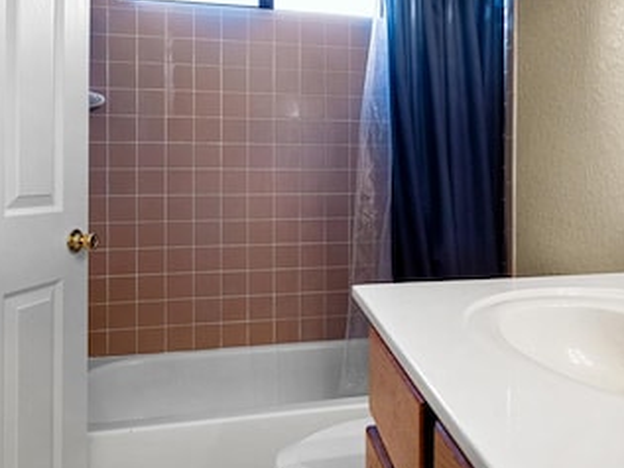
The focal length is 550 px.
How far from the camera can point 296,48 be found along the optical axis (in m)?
2.39

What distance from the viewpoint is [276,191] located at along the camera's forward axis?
2461 millimetres

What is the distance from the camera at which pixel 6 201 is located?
1.34 m

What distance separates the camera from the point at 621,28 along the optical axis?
3.64ft

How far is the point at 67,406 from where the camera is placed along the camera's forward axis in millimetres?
1581

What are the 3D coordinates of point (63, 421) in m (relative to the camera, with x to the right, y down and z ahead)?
(-0.60, 0.46, 1.57)

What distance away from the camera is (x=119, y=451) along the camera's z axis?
1709mm

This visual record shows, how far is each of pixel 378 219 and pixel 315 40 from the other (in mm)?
939

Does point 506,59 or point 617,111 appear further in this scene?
point 506,59

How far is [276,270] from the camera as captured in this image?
8.16 ft

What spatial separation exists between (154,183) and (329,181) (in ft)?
2.37

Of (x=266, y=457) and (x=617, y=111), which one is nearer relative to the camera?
(x=617, y=111)

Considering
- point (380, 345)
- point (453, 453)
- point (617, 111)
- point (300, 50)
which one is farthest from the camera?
point (300, 50)

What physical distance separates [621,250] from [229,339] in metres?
1.72

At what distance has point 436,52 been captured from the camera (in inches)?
68.5

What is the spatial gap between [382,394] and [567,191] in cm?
86

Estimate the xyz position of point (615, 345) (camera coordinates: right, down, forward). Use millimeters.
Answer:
(489, 180, 833)

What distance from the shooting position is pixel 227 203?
2456 millimetres

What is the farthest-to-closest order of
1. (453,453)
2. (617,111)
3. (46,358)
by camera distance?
(46,358), (617,111), (453,453)

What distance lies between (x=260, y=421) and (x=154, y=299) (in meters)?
0.92

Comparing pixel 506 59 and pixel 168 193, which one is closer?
pixel 506 59

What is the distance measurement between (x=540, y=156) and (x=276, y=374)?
4.78 feet

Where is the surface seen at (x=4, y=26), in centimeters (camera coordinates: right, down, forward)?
(-65, -46, 129)
